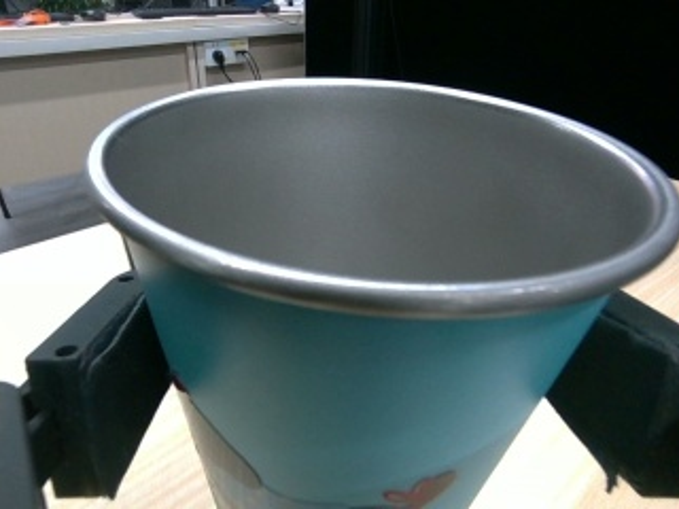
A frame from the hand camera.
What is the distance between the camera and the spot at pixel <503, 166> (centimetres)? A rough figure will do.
10 centimetres
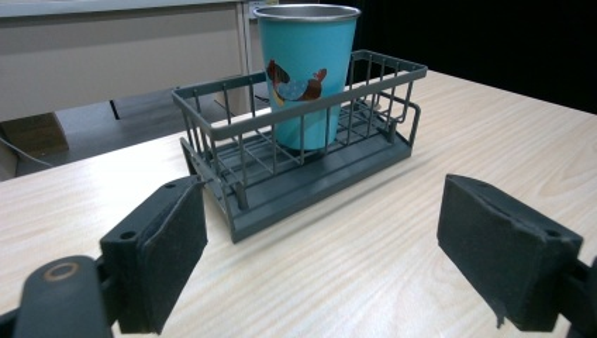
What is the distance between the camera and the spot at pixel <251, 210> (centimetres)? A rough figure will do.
26 centimetres
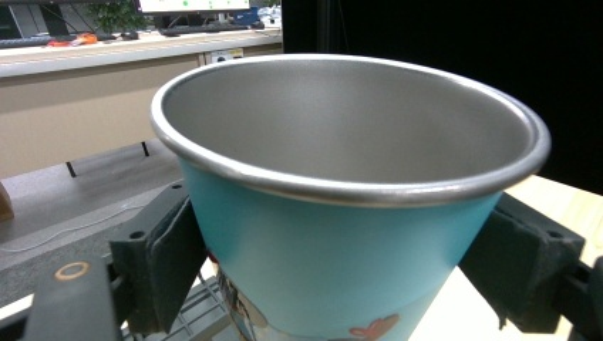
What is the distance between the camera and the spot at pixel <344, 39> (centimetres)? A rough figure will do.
132 centimetres
